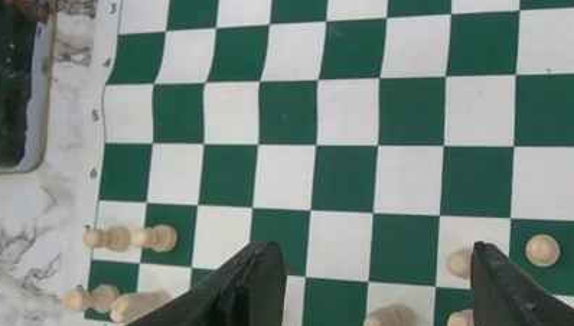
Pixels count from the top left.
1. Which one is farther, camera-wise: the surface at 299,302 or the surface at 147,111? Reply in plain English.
Probably the surface at 147,111.
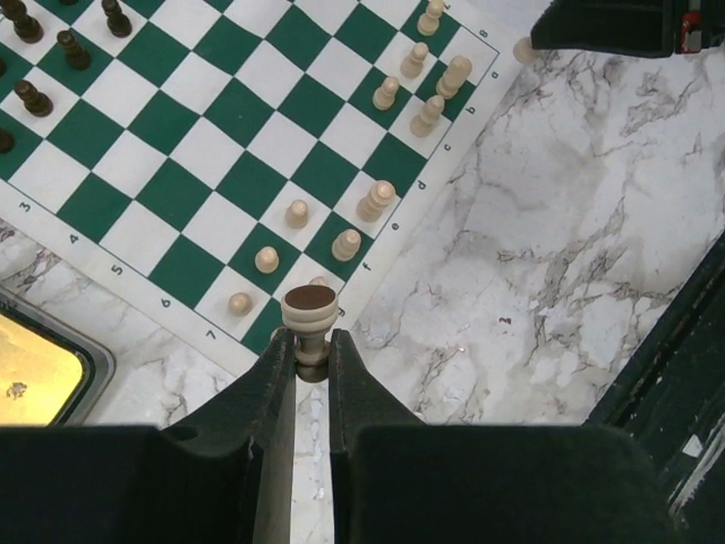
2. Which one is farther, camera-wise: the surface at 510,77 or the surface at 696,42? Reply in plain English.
Probably the surface at 510,77.
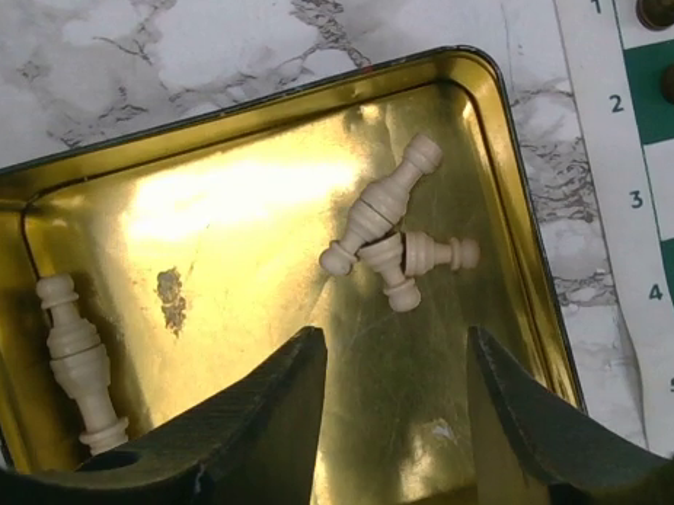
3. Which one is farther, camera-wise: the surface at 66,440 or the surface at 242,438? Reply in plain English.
Probably the surface at 66,440.
